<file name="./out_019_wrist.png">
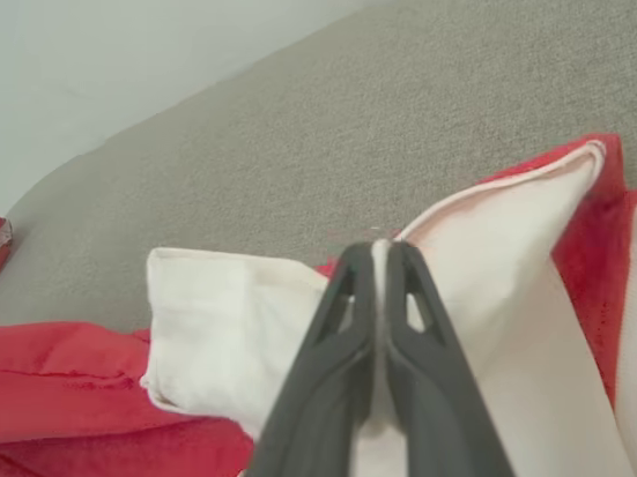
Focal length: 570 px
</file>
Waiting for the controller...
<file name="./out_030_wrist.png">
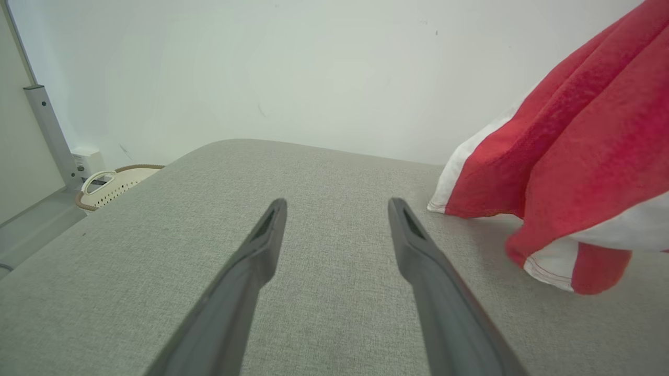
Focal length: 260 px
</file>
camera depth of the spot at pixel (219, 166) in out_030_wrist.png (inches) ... 15.3
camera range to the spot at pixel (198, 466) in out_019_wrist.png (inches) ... 8.7
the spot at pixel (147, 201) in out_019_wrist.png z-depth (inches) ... 15.3
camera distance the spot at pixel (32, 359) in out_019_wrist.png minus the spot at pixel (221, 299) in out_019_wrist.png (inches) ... 5.4
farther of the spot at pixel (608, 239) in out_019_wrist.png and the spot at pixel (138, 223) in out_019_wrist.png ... spot at pixel (138, 223) in out_019_wrist.png
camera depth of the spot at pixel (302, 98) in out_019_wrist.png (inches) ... 13.6
